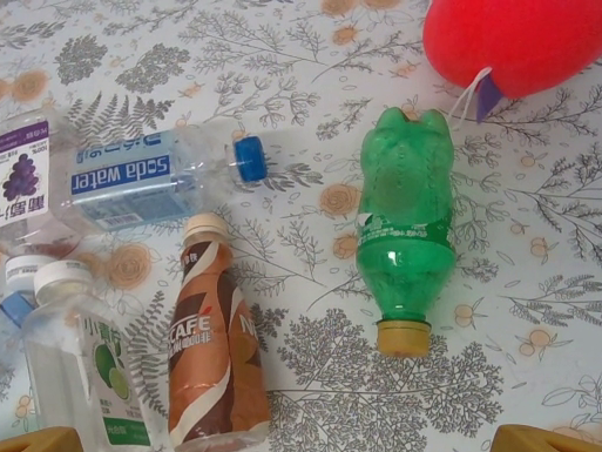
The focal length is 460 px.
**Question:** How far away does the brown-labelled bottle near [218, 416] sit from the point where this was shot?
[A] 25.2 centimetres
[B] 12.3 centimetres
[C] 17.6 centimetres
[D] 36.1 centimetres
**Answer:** A

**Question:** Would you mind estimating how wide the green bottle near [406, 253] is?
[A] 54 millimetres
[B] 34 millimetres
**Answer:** A

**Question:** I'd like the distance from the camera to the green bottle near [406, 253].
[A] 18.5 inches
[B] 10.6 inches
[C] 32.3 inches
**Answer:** B

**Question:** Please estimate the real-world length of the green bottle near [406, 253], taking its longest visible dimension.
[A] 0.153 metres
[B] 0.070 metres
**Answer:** A

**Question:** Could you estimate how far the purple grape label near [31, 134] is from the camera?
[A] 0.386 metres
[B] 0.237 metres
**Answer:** A

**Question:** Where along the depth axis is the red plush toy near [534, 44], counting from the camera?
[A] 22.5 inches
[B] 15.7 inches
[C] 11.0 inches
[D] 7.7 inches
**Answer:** C

